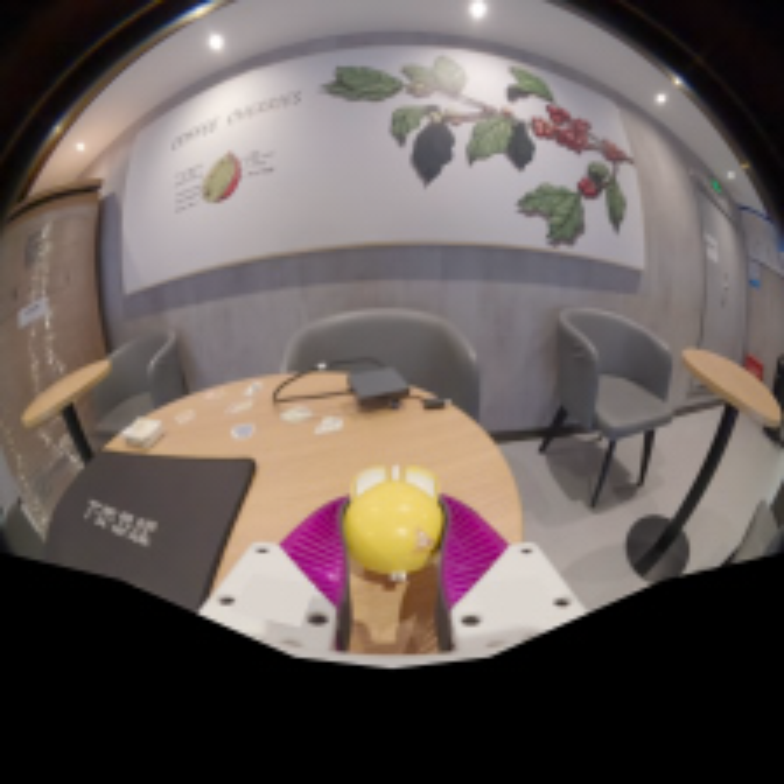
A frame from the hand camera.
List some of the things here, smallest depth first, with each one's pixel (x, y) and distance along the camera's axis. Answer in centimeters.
small white box: [145, 432]; 31.7 cm
round wooden table: [306, 453]; 32.3 cm
white sticker: [246, 432]; 36.0 cm
white sticker: [327, 425]; 37.7 cm
white sticker: [299, 414]; 40.3 cm
gray chair: [428, 351]; 115.0 cm
gray chair: [614, 376]; 139.5 cm

